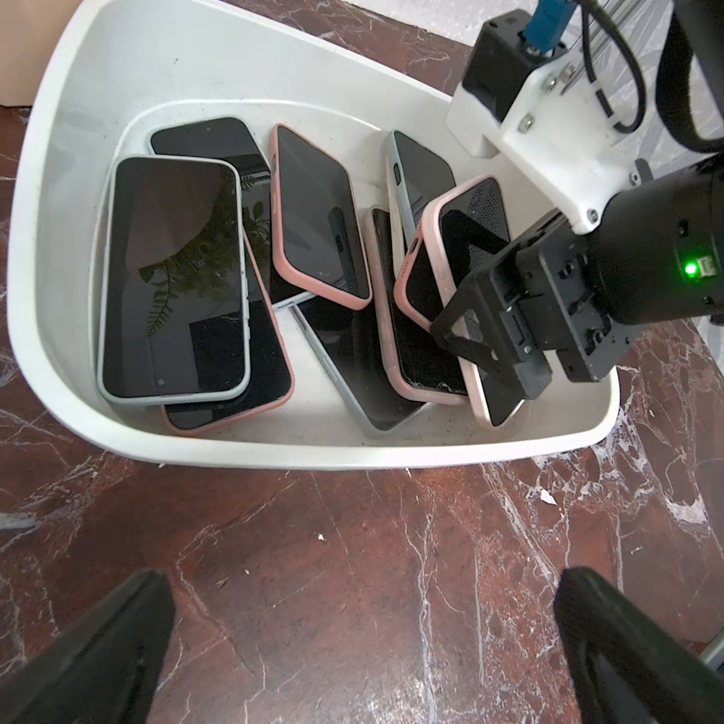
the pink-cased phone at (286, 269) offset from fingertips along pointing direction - 17.9 cm
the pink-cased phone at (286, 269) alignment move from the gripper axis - left: 4.5 cm, up: 2.3 cm
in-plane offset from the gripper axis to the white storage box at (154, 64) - left: 14.0 cm, up: 13.1 cm
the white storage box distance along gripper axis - 26.6 cm
